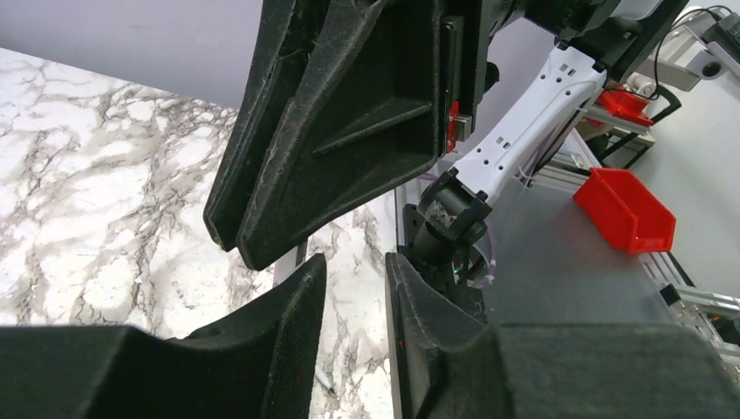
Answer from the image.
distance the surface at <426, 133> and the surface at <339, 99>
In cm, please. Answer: 4
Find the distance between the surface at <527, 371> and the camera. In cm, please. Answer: 3
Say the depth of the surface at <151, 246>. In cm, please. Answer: 45
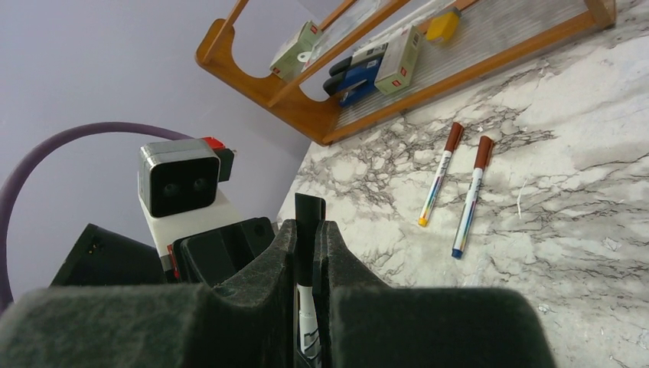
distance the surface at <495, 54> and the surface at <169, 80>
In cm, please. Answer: 60
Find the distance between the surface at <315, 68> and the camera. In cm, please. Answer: 50
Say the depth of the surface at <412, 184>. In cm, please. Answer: 45
